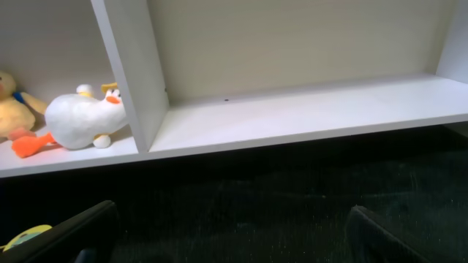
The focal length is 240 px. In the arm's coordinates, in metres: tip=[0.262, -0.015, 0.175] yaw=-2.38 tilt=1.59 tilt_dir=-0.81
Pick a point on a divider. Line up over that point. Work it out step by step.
Divider: at (132, 73)
Where the gripper would land: below the picture
Error right in the picture ≈ -0.128 m
Error up in the picture ≈ 0.218 m
Picture right, in the arm's axes = (cos(yaw), sin(yaw)) = (cos(-2.38), sin(-2.38)) = (-0.724, -0.690)
Picture up, in the arm's axes = (-sin(yaw), cos(yaw)) = (0.690, -0.724)
Move = error right * picture right + error up * picture up = -0.128 * (-0.724, -0.690) + 0.218 * (0.690, -0.724) = (0.243, -0.070) m
Target = tip + move = (0.262, -0.015) + (0.243, -0.070) = (0.505, -0.085) m
Length of the move = sqrt(0.243^2 + (-0.070)^2) = 0.253 m
Already lined up (within 0.02 m)? 0.253 >= 0.02, so no
